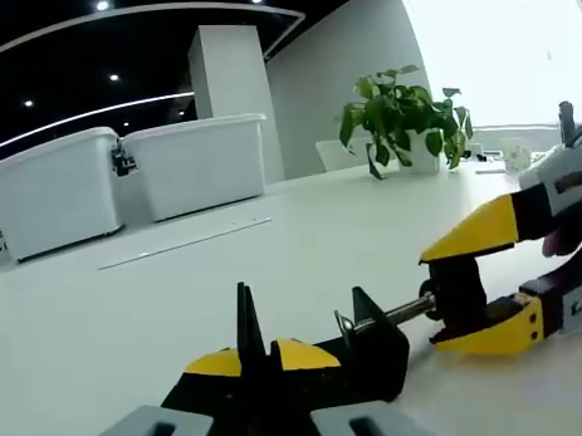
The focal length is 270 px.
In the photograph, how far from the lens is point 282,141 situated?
4.437 meters

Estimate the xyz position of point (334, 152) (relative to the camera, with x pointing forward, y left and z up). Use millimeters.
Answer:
(1316, -228, 331)

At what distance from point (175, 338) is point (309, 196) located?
0.504 metres

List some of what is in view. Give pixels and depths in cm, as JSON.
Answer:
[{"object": "desk", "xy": [104, 337], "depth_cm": 14.9}, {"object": "clamp", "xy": [350, 343], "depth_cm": 9.6}]

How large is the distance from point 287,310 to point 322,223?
22.2 centimetres

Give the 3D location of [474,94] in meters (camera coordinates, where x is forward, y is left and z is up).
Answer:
(1.639, -1.556, 0.999)

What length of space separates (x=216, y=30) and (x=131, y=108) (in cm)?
278.8

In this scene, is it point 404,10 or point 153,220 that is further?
point 404,10

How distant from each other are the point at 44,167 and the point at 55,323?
1.681 ft

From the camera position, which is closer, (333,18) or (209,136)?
(209,136)

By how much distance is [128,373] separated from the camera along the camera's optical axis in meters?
0.114

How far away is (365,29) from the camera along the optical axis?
230.9 cm

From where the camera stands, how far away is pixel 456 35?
1.525 m

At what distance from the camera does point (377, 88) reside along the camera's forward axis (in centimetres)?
70.4

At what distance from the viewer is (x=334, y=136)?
330.7 cm

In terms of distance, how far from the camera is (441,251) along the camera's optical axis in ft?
0.315

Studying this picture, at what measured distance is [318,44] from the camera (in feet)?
9.825

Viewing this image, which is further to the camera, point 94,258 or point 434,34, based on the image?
point 434,34
